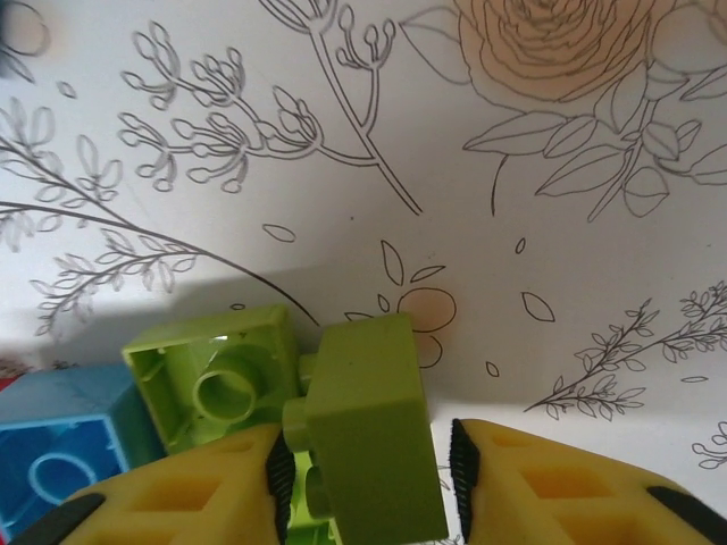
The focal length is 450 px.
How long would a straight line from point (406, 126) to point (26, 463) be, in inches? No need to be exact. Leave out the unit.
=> 4
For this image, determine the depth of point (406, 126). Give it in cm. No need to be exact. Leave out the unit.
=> 8
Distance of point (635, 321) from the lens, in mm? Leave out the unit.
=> 97
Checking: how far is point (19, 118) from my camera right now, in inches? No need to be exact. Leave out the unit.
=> 3
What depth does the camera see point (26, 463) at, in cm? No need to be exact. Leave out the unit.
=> 9
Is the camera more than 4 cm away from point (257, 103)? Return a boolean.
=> true
